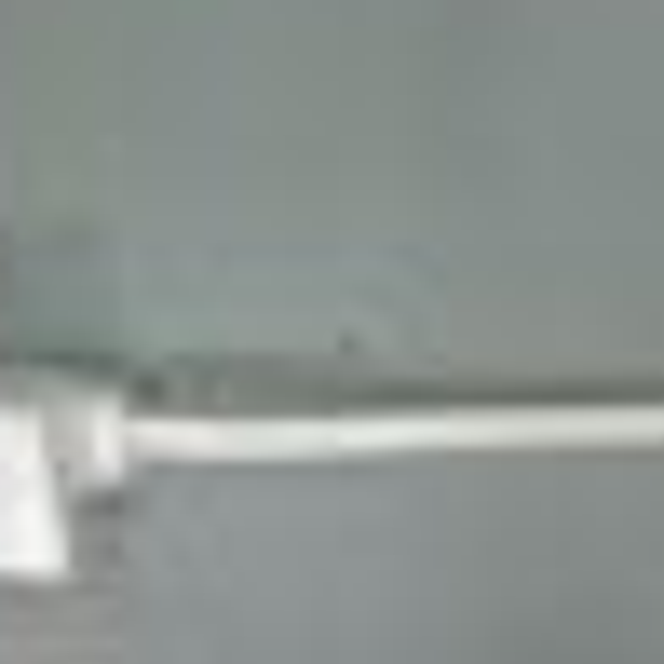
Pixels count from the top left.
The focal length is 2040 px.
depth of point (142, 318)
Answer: Approximately 34.4 centimeters.
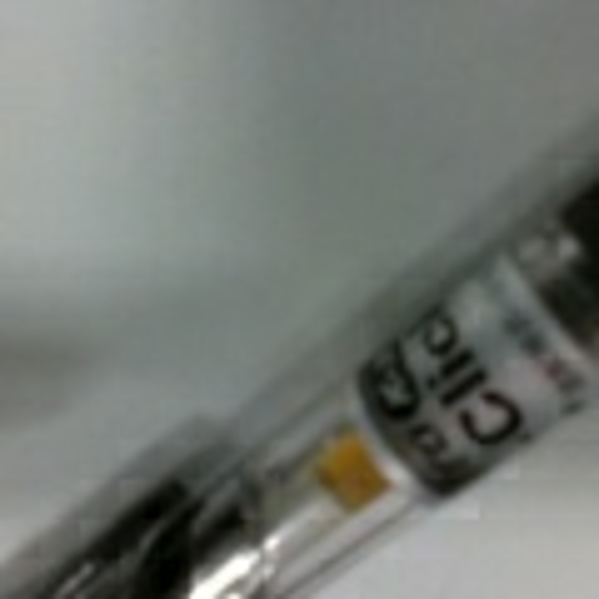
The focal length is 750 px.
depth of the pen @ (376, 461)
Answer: Approximately 5.2 centimeters.
